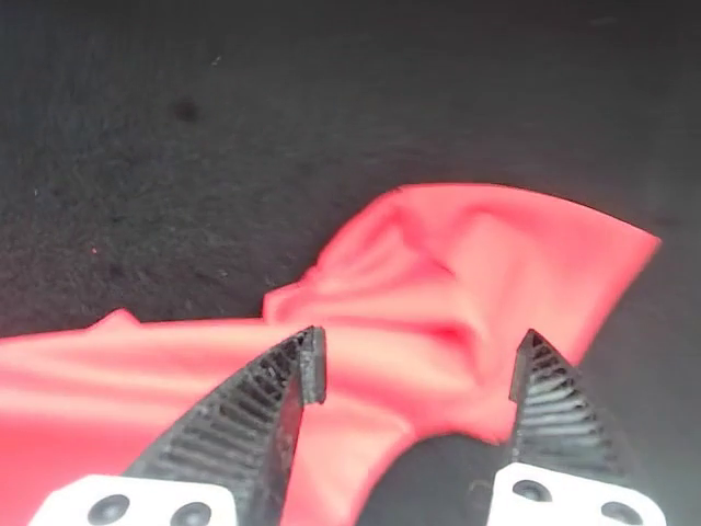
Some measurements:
[request] How far does the spot at x=35, y=104 lie from the point of view of this shot?
[reply] Approximately 9.1 inches.
[request] How far does the spot at x=466, y=34 lie from the point of view of this shot?
[reply] Approximately 9.1 inches.
[request] How far does the spot at x=554, y=490 lie from the point of view of this shot?
[reply] Approximately 3.0 inches.
[request] How far does the spot at x=461, y=437 lie from the point of view of this shot?
[reply] Approximately 8.3 inches.
[request] How far does the spot at x=509, y=137 lie from the point of view of this shot?
[reply] Approximately 9.0 inches.
[request] How far does the spot at x=533, y=41 lie from the point of view of this shot?
[reply] Approximately 9.1 inches.
[request] Distance of the spot at x=533, y=41 relative to the spot at x=509, y=137?
[reply] Looks like 1.8 inches.
[request] Depth of the spot at x=443, y=68 from the viewer?
[reply] Around 9.0 inches.
